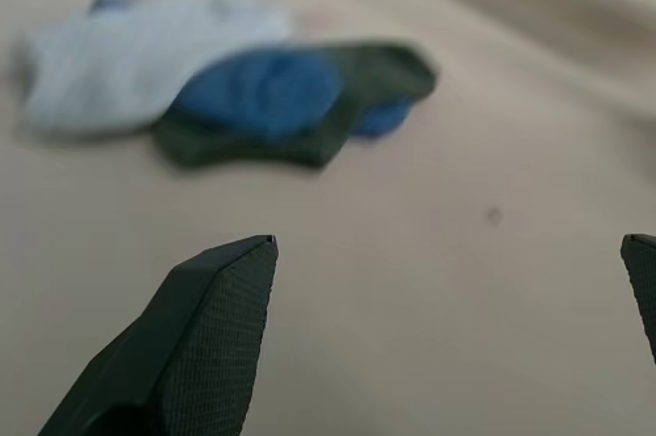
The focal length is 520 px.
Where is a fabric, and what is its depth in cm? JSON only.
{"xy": [112, 70], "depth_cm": 24.7}
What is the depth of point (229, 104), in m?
0.246
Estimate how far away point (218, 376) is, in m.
0.072
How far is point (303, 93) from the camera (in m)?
0.259
